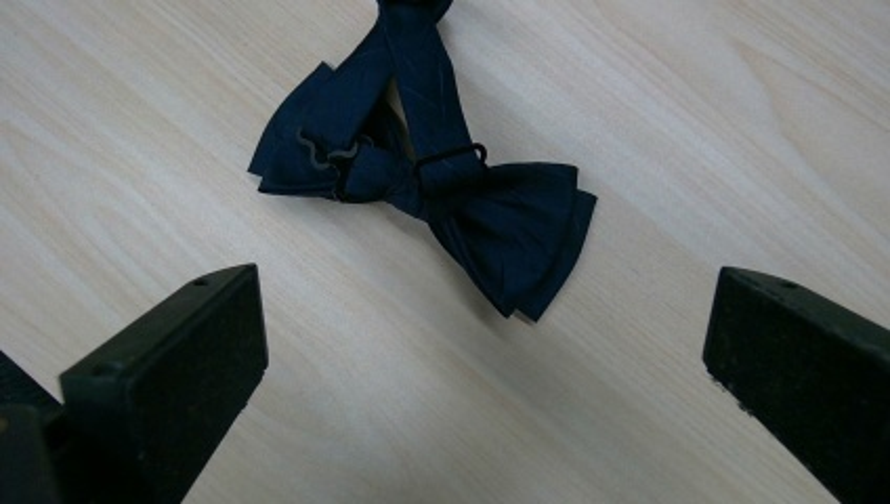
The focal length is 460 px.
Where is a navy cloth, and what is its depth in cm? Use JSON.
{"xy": [509, 213], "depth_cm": 14.8}
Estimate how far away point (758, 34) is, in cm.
16.1
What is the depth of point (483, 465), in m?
0.160
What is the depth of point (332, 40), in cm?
17.0
